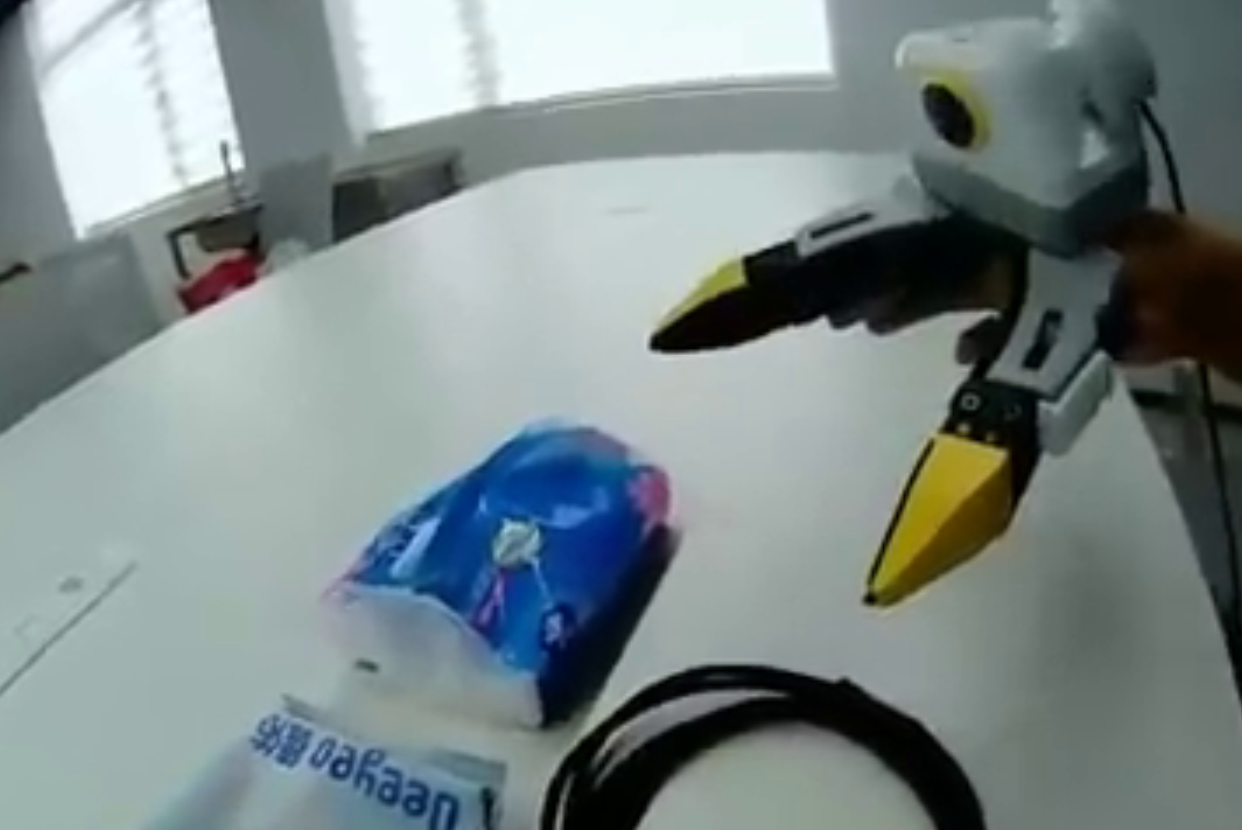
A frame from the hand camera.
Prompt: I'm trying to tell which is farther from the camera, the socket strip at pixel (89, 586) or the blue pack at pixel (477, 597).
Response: I think the socket strip.

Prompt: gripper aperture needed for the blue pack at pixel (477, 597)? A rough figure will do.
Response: I'd estimate 0.08 m.

